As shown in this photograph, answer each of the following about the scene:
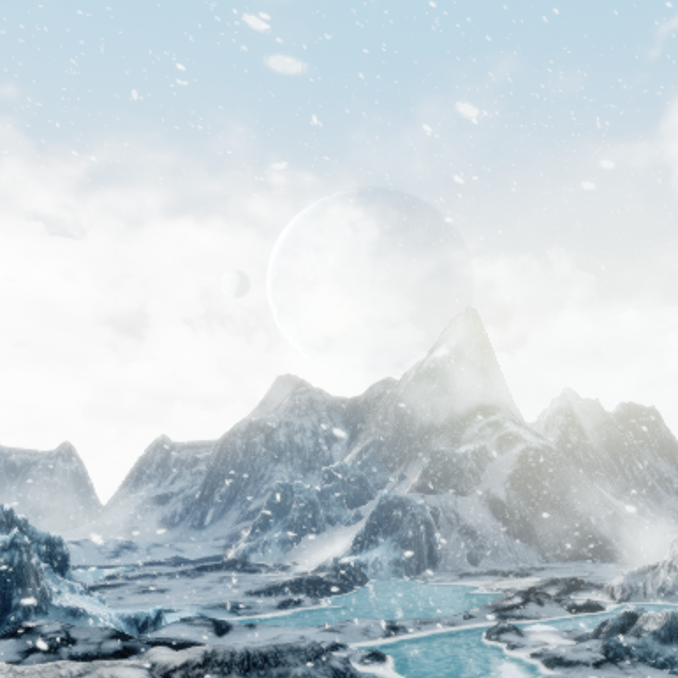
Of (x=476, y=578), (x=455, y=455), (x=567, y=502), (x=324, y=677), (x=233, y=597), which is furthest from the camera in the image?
(x=455, y=455)

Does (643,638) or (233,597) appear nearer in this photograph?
(643,638)

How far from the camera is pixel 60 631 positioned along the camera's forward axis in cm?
1539

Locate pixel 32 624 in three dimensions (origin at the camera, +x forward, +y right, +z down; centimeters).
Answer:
(1573, -751, 723)

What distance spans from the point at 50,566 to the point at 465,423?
48.7m

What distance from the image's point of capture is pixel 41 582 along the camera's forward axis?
19617mm

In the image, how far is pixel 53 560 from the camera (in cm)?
2329

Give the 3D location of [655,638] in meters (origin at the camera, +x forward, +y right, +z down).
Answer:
(13.18, 7.89, 7.44)

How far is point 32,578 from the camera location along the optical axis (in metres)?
19.3

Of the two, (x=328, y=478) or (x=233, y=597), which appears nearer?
(x=233, y=597)

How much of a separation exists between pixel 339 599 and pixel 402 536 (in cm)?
1443

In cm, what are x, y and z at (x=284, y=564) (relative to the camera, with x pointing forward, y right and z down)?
(4639, -381, 1800)

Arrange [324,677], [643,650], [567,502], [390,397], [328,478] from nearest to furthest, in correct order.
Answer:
[324,677] → [643,650] → [567,502] → [328,478] → [390,397]

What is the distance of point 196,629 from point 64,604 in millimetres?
4648

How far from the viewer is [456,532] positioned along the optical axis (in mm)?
45209

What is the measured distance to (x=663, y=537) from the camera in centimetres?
5237

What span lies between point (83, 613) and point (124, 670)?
11.0m

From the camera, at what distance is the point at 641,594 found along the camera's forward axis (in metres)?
23.9

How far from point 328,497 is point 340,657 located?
48955 millimetres

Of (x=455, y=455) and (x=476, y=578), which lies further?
(x=455, y=455)

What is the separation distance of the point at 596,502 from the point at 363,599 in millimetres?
28154

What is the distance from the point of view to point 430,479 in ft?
169

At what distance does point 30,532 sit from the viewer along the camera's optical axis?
23730 millimetres
